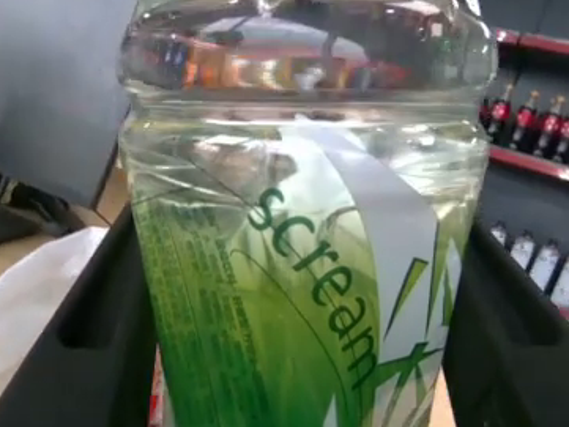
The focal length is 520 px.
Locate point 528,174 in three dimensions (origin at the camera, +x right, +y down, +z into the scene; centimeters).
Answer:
(85.7, -13.9, 187.1)

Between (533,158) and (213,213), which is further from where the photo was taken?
(533,158)

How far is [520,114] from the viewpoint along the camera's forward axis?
1.750m

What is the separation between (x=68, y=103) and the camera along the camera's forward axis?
2.109ft

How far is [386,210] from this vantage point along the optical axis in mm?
76

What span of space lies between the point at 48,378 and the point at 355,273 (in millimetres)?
47

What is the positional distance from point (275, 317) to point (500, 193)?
6.514ft

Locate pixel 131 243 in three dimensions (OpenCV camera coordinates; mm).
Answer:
(-31, 6, 103)

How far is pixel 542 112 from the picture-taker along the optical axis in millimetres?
1773

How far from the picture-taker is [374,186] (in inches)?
2.95

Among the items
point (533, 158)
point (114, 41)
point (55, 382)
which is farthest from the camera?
point (533, 158)

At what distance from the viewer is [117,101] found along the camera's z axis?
632 mm

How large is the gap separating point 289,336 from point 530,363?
0.036 m

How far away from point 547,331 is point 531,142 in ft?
6.082

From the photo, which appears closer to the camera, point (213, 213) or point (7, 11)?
point (213, 213)

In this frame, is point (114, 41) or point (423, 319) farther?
point (114, 41)

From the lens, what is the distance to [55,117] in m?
0.644

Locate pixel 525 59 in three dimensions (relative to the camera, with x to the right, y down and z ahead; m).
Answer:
(0.835, -0.538, 1.843)

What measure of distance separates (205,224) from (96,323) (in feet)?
0.093

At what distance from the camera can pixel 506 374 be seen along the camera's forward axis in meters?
0.078

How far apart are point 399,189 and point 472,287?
0.029m

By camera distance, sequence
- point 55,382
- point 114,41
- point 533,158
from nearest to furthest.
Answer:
point 55,382, point 114,41, point 533,158

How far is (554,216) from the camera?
6.008 ft
